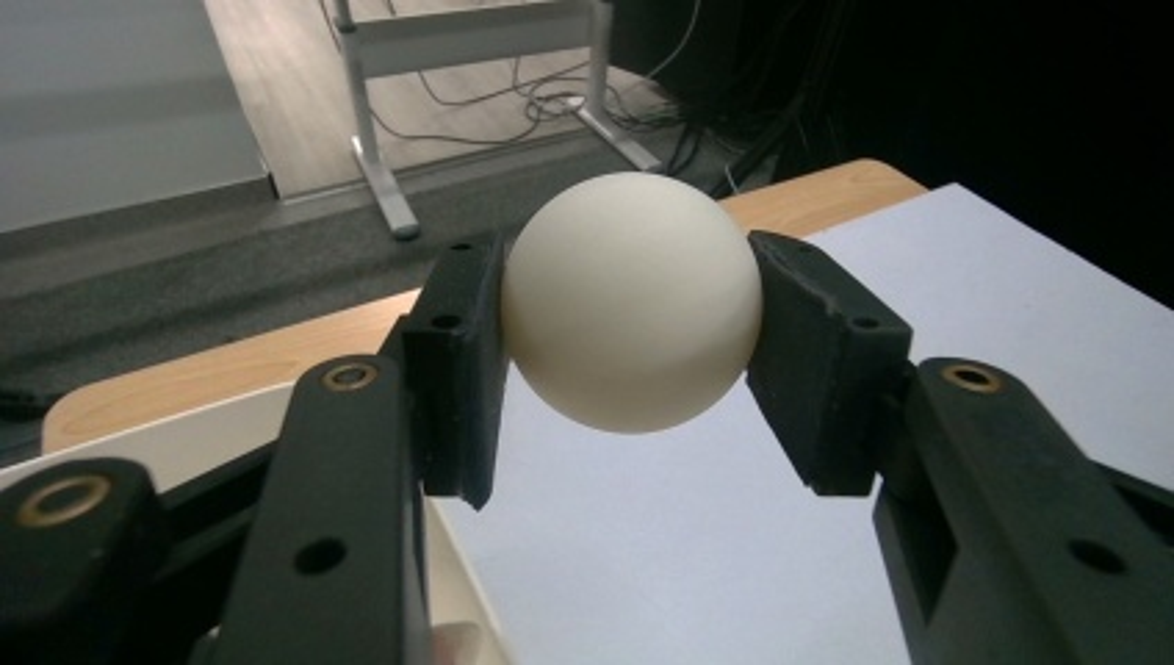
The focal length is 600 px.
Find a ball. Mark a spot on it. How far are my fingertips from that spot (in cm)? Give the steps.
Where the fingertips would meet: pixel (613, 306), depth ≈ 10.8 cm
Ball: pixel (632, 320), depth ≈ 9.7 cm
Forward = object depth - fingertip depth = 9.7 - 10.8 = -1.1 cm
Right of the fingertips ≈ 0.3 cm
Down from the fingertips ≈ 0.3 cm
Distance = sqrt(forward^2 + right^2 + down^2) = sqrt((-1.1)^2 + 0.3^2 + 0.3^2) = 1.2 cm
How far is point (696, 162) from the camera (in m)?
2.010
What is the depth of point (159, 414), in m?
0.391
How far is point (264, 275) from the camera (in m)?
1.466
